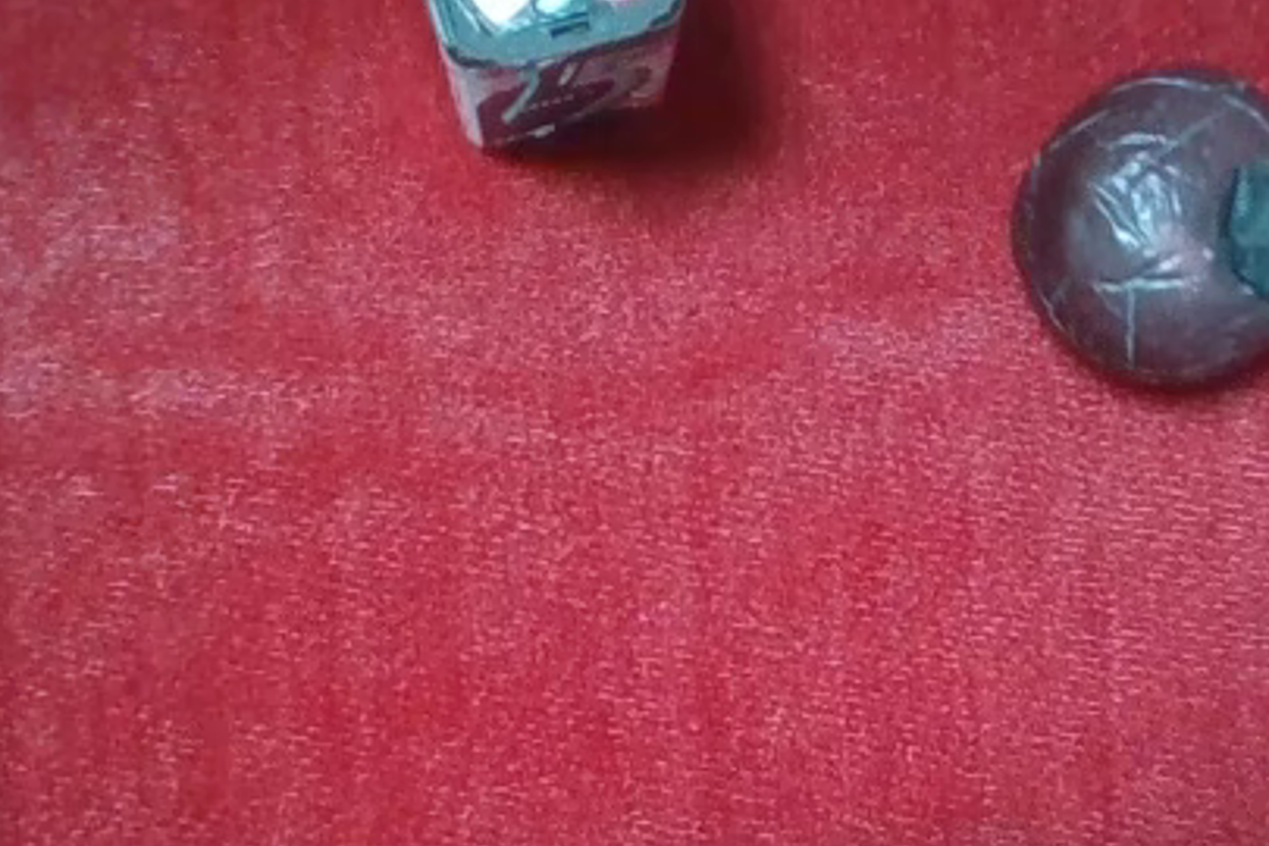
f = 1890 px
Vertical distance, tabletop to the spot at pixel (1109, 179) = 5 centimeters
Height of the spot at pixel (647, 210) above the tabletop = 0 centimeters
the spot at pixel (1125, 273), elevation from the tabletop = 5 centimeters
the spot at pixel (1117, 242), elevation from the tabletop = 5 centimeters
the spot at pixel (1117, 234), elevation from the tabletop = 5 centimeters
